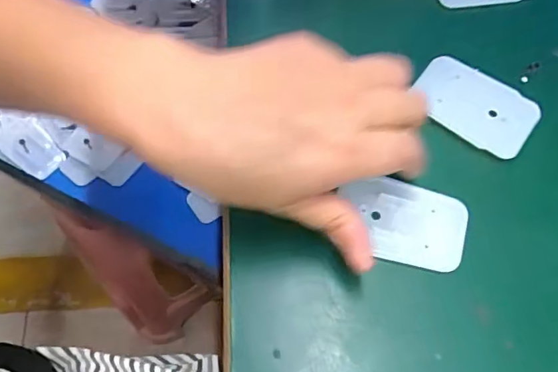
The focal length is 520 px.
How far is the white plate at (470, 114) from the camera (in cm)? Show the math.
Edge pixels: (422, 72), (528, 138)
Real span ≈ 7.2 cm
Apparent span = √((528 − 422)² + (138 − 72)²) = 125 px
Distance from the camera = focal length × real span / apparent span = 520 × 7.2 / 125 = 30.0 cm
